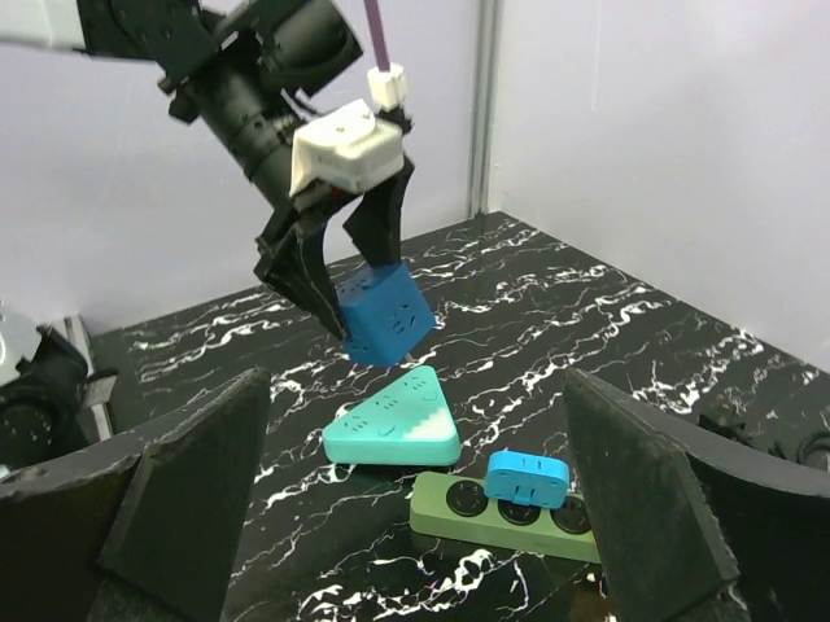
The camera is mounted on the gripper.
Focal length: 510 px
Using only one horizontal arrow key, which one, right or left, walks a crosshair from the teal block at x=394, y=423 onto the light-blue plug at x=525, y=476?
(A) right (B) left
A
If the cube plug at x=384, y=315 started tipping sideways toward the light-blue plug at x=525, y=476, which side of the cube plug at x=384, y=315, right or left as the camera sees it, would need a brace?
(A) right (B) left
A
